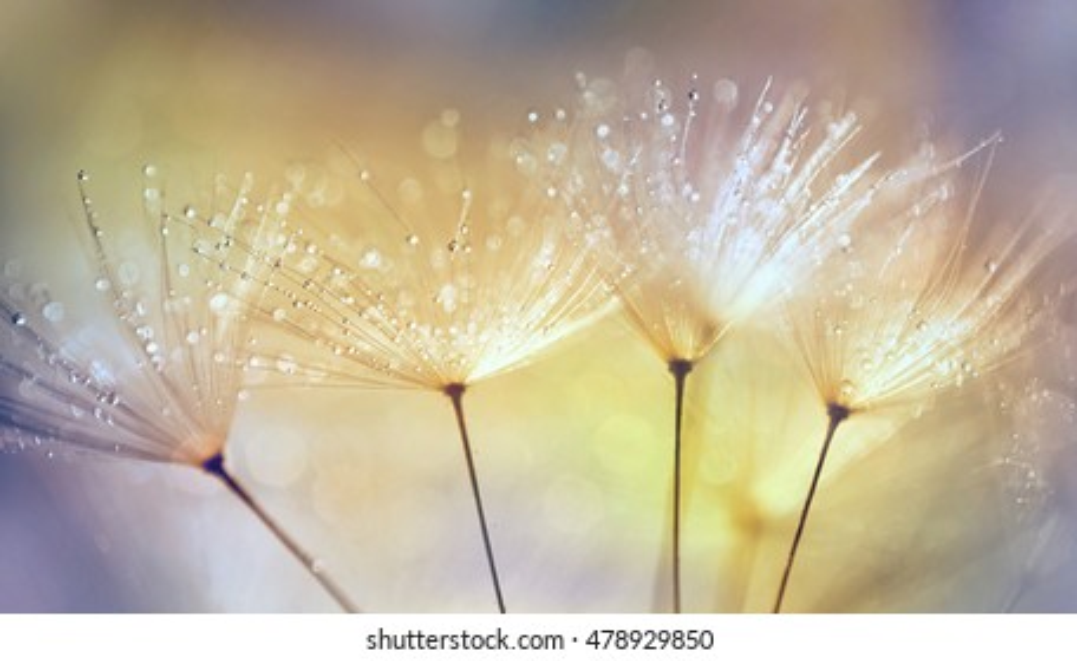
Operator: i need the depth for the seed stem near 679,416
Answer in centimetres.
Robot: Close to 4.1 centimetres.
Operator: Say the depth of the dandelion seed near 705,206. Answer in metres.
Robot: I'd estimate 0.041 metres.
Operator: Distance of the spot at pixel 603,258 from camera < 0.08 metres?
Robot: yep
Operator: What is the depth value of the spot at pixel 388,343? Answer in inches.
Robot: It's roughly 1.6 inches from the lens.
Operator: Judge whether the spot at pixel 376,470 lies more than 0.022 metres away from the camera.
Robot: yep
